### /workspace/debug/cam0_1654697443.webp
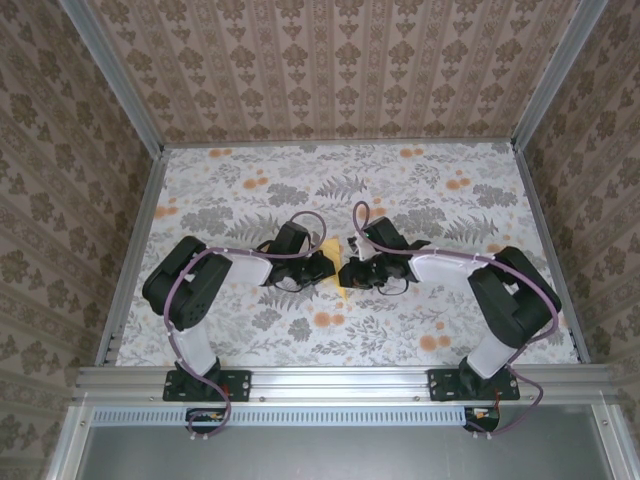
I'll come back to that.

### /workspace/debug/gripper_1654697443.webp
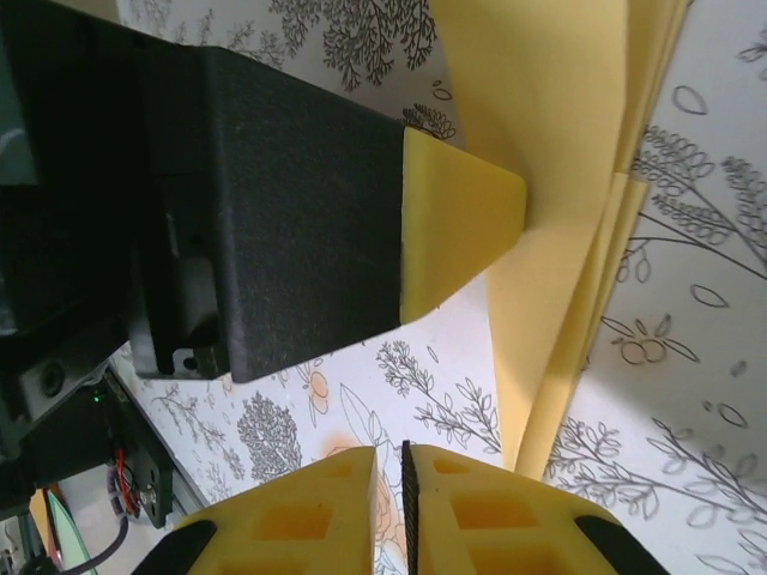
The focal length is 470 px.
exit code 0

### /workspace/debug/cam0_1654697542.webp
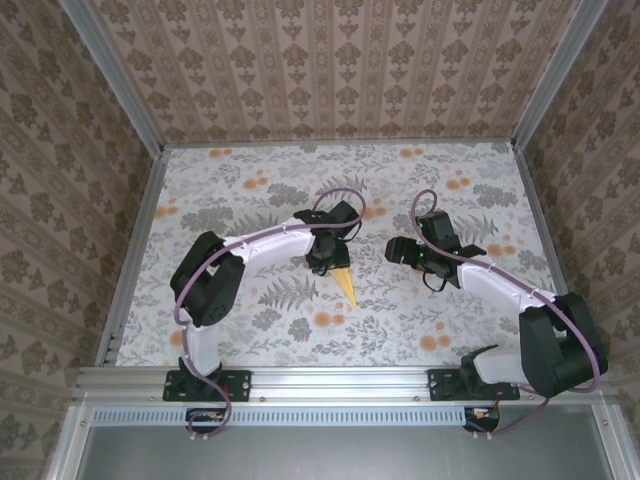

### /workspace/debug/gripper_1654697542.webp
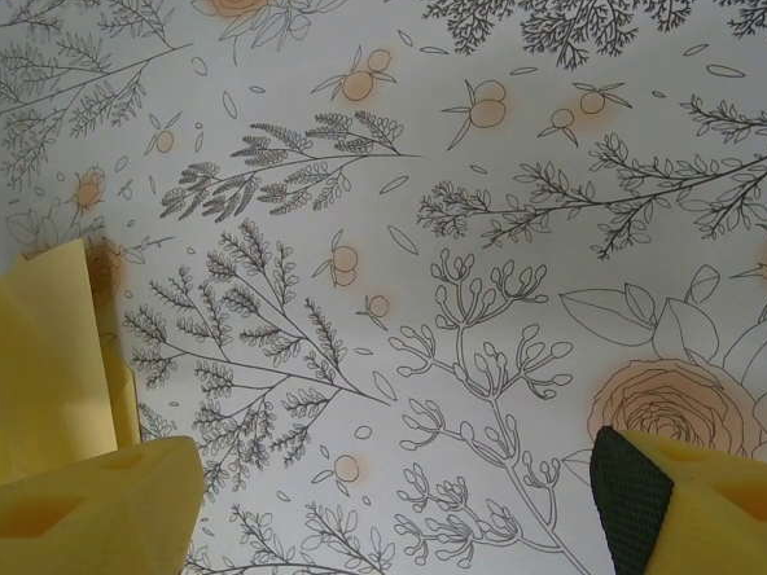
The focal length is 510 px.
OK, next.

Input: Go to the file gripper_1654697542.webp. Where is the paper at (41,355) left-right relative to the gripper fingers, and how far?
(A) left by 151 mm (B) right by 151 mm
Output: A
